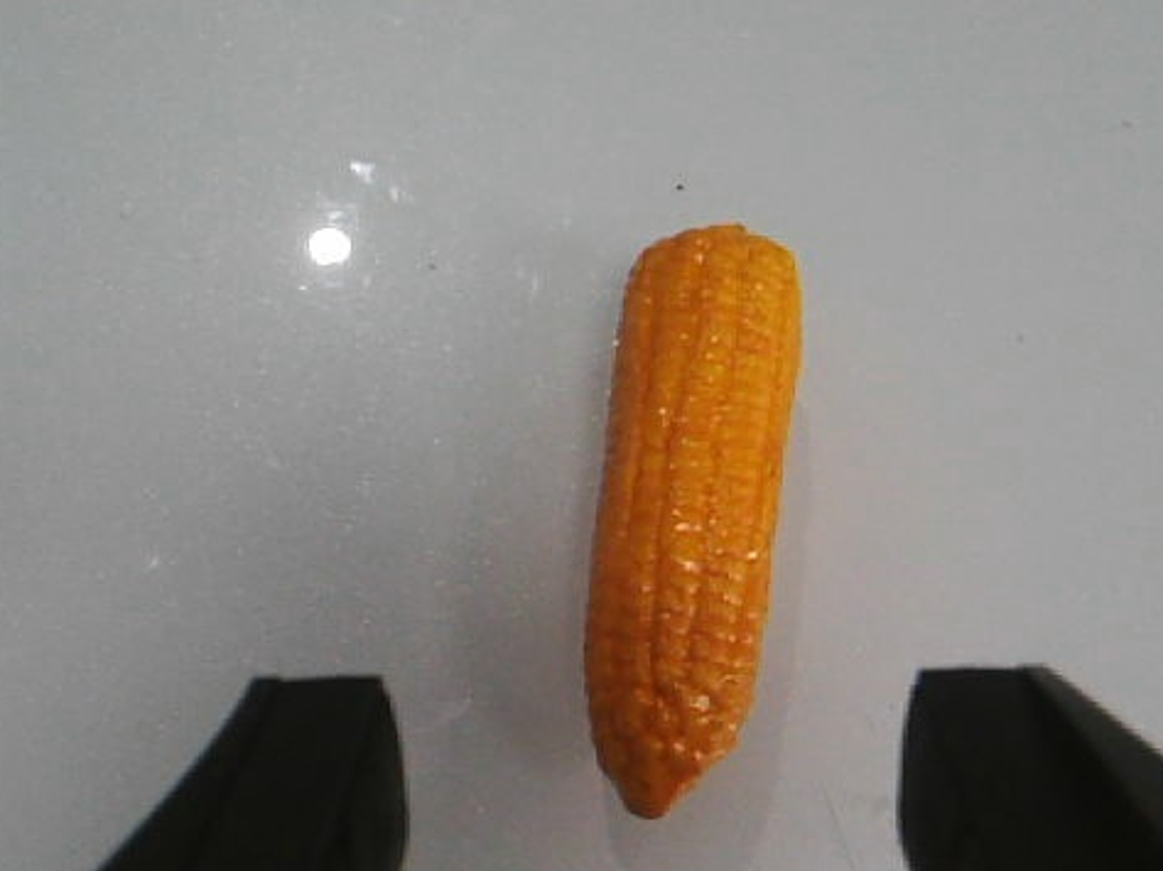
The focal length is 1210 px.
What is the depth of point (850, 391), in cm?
31.4
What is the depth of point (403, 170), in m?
0.331
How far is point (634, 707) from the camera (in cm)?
24.6
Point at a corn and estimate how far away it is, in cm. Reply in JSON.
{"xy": [710, 325], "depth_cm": 27.0}
